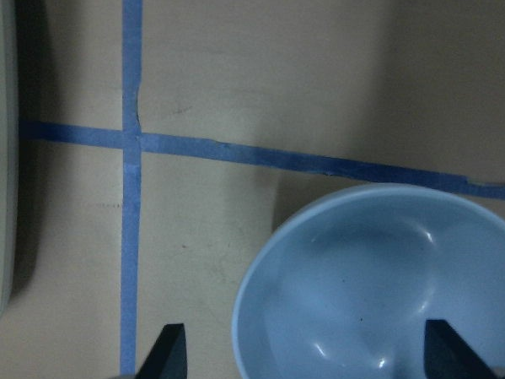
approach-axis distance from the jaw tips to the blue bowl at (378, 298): 5.1 cm
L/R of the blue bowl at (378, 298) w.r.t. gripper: right
